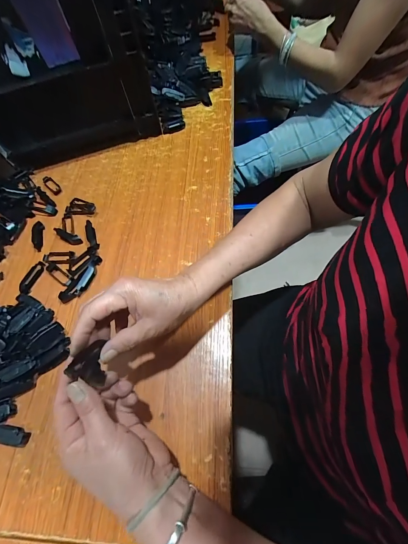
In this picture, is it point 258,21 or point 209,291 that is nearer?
point 209,291

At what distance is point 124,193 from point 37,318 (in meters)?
0.260

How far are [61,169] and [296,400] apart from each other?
1.940ft

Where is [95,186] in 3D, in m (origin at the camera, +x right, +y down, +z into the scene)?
(-0.209, -0.167, 0.518)

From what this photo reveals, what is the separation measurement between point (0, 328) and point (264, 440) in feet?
2.506

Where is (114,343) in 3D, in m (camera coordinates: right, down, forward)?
(-0.093, 0.075, 0.283)

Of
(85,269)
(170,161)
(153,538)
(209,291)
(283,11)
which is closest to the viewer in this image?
(153,538)

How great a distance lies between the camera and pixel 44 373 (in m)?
0.376

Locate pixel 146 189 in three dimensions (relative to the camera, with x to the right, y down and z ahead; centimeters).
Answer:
(-10.8, -15.5, 50.0)

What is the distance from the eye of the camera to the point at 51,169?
0.542 meters

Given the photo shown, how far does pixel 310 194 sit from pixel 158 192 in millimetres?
273

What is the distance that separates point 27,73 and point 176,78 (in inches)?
11.32

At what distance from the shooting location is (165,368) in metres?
0.365

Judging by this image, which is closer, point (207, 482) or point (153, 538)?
point (153, 538)

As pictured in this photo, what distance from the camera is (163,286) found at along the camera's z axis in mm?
288

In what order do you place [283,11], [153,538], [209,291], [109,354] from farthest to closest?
[283,11] > [209,291] > [109,354] > [153,538]

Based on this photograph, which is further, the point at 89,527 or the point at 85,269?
the point at 85,269

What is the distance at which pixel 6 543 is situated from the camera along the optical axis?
29.8cm

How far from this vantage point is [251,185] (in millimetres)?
777

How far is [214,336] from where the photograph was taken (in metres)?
0.373

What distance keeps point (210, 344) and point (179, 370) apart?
53 mm

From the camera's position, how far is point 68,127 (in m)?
0.494

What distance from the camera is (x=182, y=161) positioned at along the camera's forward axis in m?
0.521
